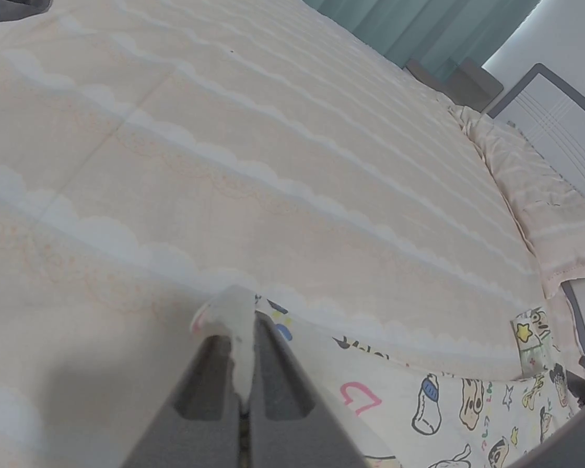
[request] What is the distance between the camera and the surface at (125,169)?
[reply] Approx. 11.5 cm.
[request] how far away is the surface at (173,306) from the camera in this shot
[reply] Approx. 10.3 cm.
[request] For this image, determine the depth of the surface at (72,361).
[reply] Approx. 7.2 cm.
[request] Estimate the camera's range to the surface at (452,42).
[reply] Approx. 111.4 cm.
[request] Need depth of the surface at (83,220) from the camera.
[reply] Approx. 9.3 cm.
